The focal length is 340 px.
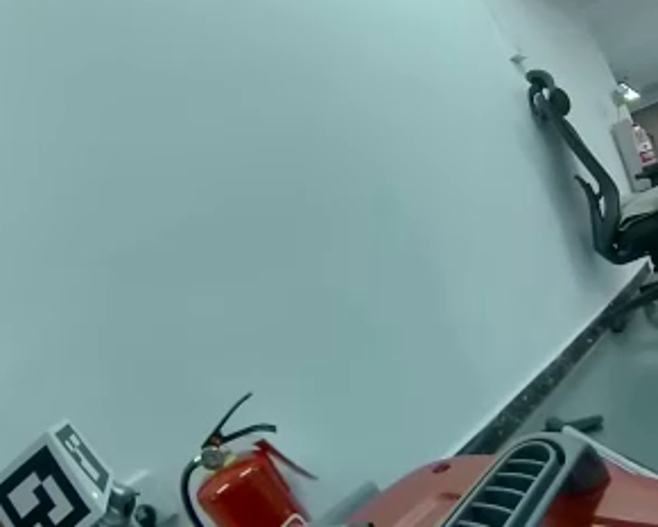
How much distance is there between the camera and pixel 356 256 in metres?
0.769

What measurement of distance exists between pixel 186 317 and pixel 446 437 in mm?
626

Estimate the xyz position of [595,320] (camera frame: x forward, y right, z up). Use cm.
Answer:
(113.5, 110.5, -18.4)

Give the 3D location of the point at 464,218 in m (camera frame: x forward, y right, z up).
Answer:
(0.942, 0.375, 0.142)

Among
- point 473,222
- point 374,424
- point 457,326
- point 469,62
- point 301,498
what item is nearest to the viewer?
point 301,498

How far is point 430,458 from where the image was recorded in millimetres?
685

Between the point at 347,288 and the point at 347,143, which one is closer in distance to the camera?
the point at 347,288

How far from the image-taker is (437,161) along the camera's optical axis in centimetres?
95.7

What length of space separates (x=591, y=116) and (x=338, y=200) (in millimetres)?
1904

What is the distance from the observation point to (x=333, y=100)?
0.867m

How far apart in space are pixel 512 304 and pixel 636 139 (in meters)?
1.143

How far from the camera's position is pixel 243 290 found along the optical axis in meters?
0.658

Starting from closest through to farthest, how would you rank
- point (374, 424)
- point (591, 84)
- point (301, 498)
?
point (301, 498) < point (374, 424) < point (591, 84)

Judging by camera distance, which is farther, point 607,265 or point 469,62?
point 607,265

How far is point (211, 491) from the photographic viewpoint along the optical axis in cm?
44.3

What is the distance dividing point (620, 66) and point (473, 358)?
641.0cm

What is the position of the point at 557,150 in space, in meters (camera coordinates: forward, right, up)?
(1.320, 0.956, 0.566)

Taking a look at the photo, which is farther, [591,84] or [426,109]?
[591,84]

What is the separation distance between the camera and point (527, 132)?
124.1 centimetres

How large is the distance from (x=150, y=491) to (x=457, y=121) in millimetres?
1214

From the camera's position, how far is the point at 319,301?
706 mm

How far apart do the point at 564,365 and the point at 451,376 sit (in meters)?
0.552

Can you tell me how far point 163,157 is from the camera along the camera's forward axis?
674mm
